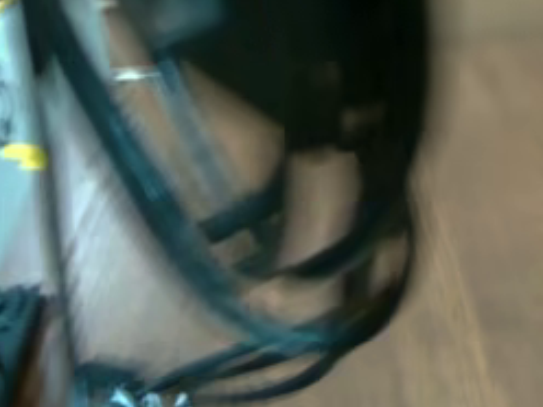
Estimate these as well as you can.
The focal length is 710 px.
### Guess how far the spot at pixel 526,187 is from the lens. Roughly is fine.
696 mm

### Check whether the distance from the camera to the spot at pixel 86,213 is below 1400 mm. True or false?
true

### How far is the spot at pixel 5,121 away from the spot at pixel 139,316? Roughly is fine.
2310 mm

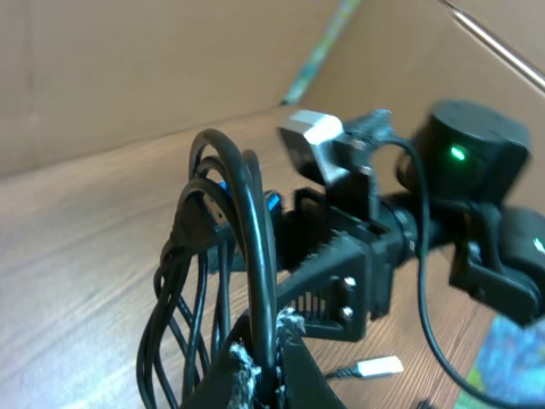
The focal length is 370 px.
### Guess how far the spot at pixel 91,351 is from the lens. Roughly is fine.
510 mm

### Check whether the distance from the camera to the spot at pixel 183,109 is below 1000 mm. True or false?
true

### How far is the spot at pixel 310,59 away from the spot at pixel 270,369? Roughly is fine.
1043 mm

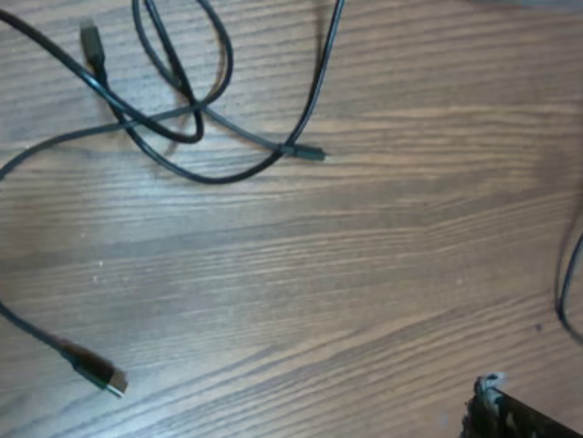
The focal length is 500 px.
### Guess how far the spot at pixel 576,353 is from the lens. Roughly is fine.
483 mm

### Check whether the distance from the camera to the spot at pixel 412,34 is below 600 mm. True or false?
true

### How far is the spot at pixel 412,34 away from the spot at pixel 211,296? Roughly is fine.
248 mm

